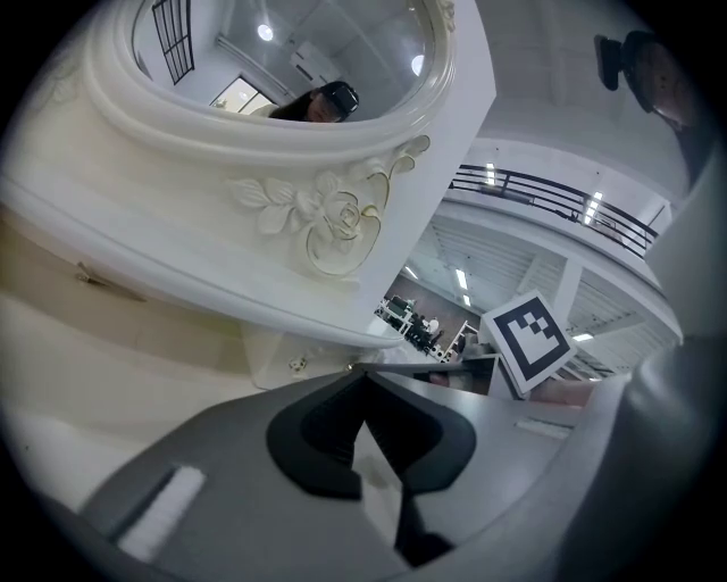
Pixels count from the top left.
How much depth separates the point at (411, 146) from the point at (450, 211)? 2.102 meters, approximately.
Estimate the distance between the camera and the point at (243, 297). About 0.081 meters.
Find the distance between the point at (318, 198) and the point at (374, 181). Roughly 0.093 meters in a straight line.
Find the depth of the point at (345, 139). Around 0.167 meters.
